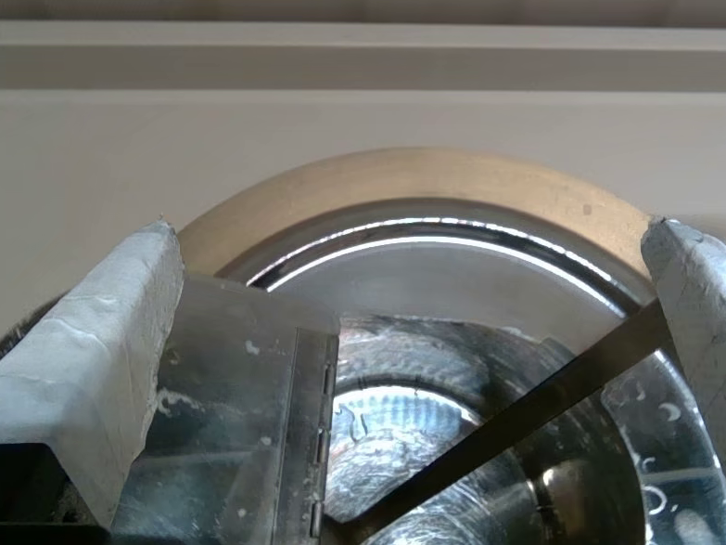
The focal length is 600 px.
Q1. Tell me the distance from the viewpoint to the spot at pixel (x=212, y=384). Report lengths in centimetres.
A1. 21.0 centimetres.

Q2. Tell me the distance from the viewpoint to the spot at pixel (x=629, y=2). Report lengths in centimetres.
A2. 32.2 centimetres.

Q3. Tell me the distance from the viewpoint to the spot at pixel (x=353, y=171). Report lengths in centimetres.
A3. 28.0 centimetres.

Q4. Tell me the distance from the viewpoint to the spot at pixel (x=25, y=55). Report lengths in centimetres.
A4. 28.9 centimetres.

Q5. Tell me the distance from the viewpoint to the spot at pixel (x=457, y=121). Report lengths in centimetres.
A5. 31.0 centimetres.

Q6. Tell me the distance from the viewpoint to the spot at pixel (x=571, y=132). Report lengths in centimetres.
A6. 31.1 centimetres.

